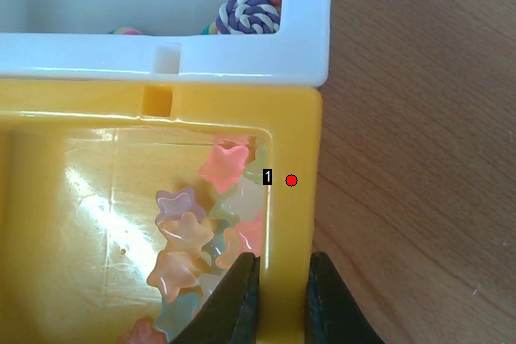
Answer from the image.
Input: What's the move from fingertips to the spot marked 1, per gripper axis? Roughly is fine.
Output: 0.00 meters to the right, 0.03 meters up and 0.00 meters back.
